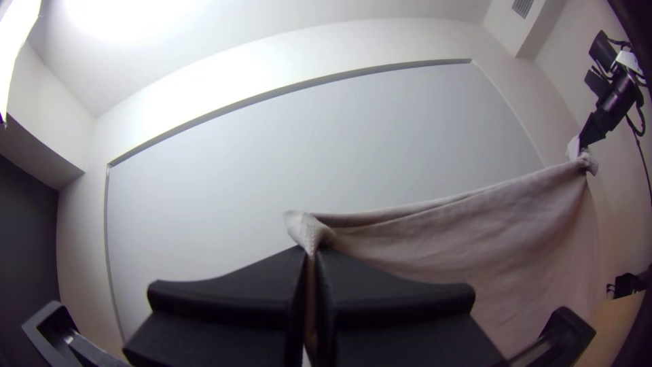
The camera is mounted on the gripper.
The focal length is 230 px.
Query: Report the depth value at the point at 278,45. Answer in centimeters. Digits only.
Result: 91.3
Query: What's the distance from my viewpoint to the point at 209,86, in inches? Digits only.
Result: 33.6
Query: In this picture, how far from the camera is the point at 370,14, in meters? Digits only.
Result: 0.933
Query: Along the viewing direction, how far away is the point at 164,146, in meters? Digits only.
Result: 0.787
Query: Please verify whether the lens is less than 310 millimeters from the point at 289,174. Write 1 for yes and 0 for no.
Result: 0
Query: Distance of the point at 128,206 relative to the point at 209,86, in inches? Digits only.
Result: 23.1
